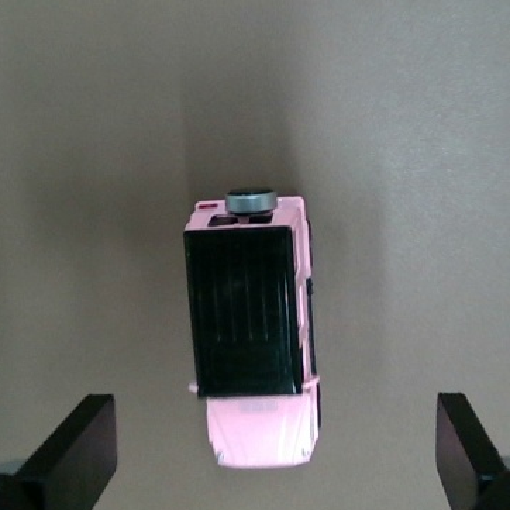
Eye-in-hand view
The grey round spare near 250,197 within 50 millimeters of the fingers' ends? no
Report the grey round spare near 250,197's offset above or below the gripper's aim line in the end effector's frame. up: 57 millimeters
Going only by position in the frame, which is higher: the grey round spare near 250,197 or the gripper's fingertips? the grey round spare near 250,197
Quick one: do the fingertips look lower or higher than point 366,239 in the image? lower
